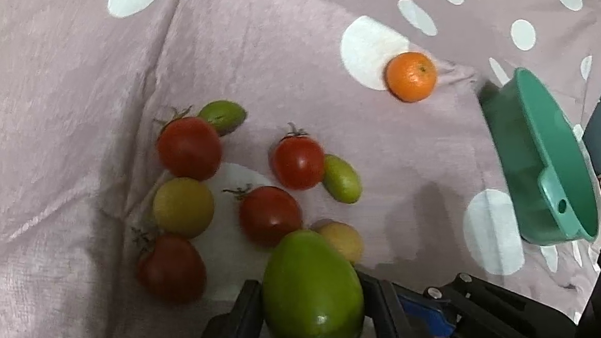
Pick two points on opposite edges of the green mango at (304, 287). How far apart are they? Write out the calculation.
Actual size: about 3.8 cm
Edge pixels: (263, 274), (364, 306)
Size in pixels = sqrt((364 - 263)^2 + (306 - 274)^2) = 106 px
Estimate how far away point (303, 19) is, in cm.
20.9
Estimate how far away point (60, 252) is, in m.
0.082
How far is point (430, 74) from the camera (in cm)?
23.8
